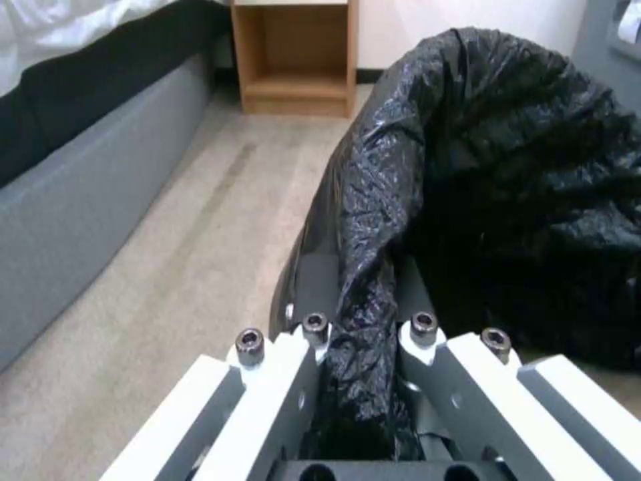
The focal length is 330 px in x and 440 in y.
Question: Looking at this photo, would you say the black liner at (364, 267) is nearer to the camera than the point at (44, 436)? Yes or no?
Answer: yes

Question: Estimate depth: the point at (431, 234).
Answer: 186 mm

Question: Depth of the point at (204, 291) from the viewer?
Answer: 619 mm

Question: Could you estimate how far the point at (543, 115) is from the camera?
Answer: 157 mm

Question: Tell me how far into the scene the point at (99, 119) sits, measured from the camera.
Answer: 667 mm

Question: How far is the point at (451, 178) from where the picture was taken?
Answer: 165 mm

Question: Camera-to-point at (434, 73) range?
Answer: 127 mm

